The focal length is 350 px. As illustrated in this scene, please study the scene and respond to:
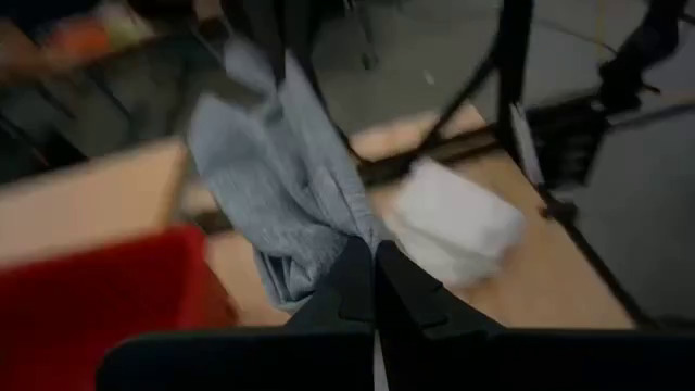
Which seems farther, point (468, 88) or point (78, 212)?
point (78, 212)

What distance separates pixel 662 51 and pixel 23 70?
349.5 cm

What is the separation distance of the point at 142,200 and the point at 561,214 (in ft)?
3.15

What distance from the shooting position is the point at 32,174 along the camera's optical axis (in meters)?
2.14

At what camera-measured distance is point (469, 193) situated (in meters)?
0.59

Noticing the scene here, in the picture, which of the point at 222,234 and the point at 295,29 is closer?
the point at 295,29

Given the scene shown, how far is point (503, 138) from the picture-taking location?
0.73 metres

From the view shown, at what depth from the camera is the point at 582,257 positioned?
0.56 metres

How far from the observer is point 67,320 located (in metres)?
0.62

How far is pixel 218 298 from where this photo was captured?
1.839ft

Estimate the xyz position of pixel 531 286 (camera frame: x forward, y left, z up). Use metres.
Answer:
(0.551, -0.286, -0.138)

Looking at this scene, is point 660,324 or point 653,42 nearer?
point 660,324

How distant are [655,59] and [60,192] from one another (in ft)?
4.92

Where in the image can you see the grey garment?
(302, 209)

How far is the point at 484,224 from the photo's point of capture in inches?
21.45

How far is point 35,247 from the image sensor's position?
2.951ft

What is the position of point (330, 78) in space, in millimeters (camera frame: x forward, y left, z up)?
(2804, 157, 959)

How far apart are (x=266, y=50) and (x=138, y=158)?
1.05 meters
